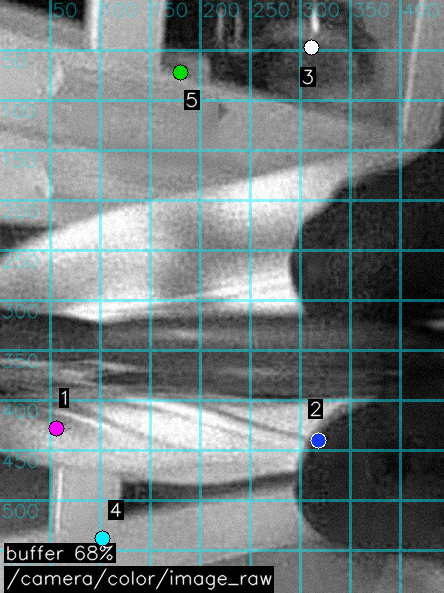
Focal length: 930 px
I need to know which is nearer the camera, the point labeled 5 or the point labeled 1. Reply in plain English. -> The point labeled 1 is closer.
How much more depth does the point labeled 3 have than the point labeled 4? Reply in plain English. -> I'd say 13.6 cm.
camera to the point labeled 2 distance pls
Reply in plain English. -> Maybe 8.9 cm.
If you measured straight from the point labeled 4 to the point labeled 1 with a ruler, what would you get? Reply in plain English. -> ~69.2 cm
